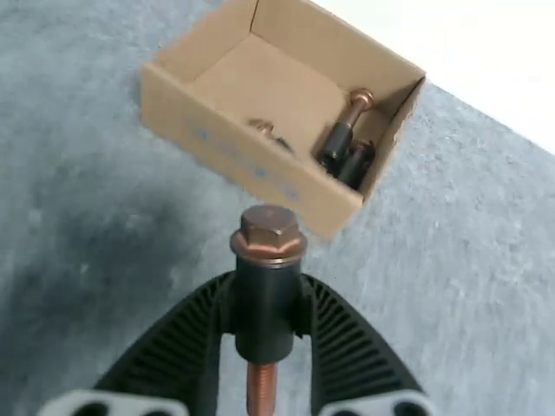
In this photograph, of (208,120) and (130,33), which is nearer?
(208,120)

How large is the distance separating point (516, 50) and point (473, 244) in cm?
18.6

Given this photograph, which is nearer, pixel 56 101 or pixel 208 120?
pixel 208 120

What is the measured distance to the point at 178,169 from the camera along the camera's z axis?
257 mm

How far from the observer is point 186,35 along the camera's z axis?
255 millimetres

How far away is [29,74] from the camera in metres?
0.26

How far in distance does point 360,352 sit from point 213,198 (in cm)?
18.0

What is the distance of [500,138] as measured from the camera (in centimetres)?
38.2

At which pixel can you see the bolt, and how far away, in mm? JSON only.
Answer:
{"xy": [268, 236], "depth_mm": 104}

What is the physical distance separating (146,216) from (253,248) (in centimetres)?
14.8

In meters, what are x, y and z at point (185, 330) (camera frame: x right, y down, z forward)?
(-0.025, 0.030, 0.095)

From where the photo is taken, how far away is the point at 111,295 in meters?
0.20

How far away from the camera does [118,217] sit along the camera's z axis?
228 millimetres

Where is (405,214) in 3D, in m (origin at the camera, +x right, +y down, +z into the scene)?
(0.088, 0.004, 0.296)

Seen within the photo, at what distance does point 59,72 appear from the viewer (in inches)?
10.62

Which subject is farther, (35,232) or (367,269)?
(367,269)

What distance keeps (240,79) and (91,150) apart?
13.0 centimetres

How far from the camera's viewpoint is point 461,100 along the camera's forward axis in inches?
15.61

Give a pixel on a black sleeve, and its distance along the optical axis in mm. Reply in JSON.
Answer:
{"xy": [262, 321], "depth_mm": 113}
